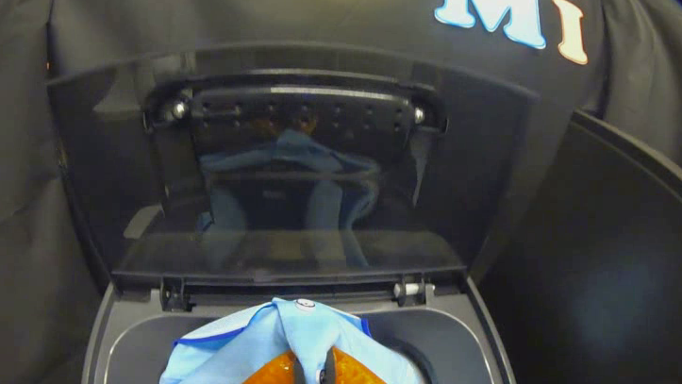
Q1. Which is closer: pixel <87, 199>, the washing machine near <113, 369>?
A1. The washing machine near <113, 369>.

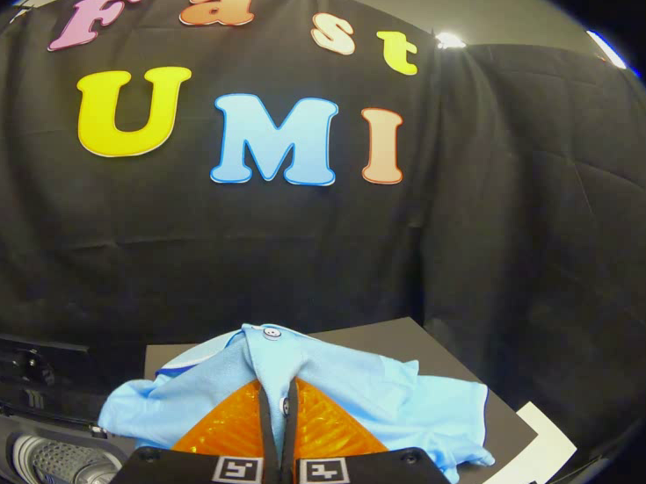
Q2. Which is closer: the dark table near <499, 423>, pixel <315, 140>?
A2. The dark table near <499, 423>.

